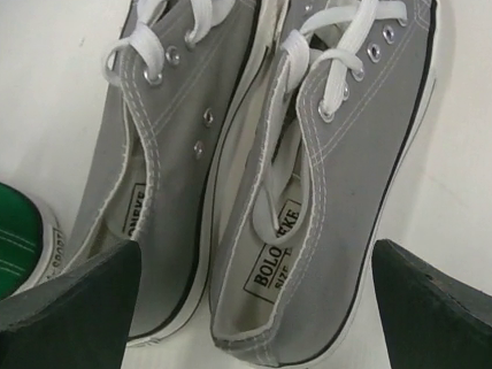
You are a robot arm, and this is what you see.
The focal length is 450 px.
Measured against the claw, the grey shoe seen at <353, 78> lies right.
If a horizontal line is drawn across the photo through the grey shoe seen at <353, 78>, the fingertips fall below it.
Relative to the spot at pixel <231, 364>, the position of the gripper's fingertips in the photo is higher.
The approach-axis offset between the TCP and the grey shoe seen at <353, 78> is 3.0 in.
